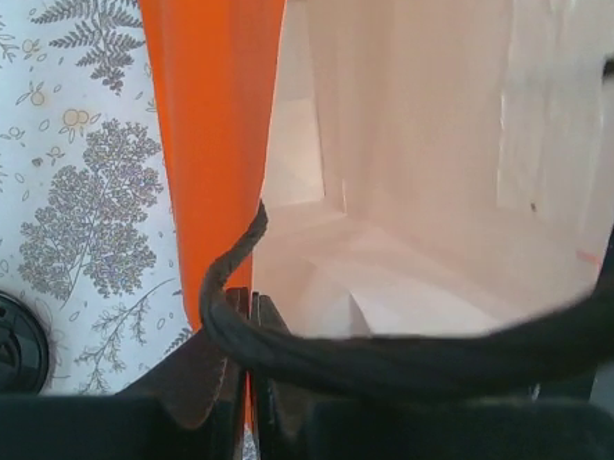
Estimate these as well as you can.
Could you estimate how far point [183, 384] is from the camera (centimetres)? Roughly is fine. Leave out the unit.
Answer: 8
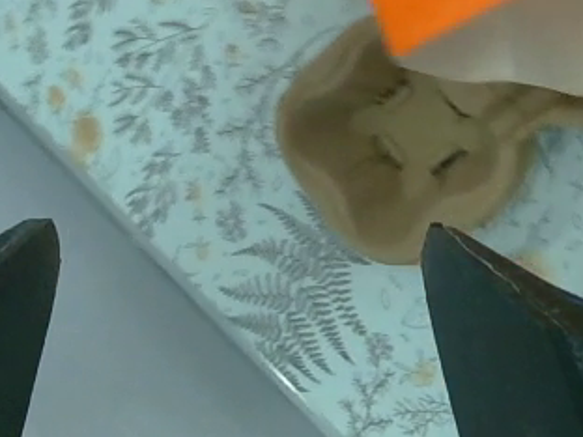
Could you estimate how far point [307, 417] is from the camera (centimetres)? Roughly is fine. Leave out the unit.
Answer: 50
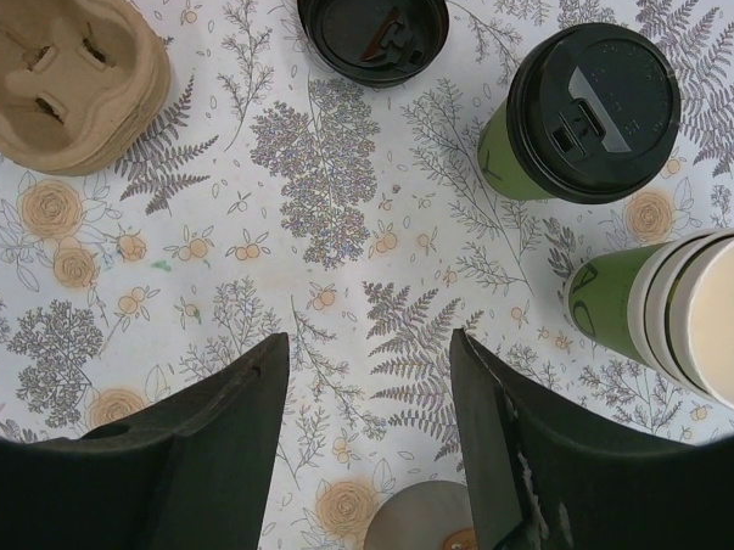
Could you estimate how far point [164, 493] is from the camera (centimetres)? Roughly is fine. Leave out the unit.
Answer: 6
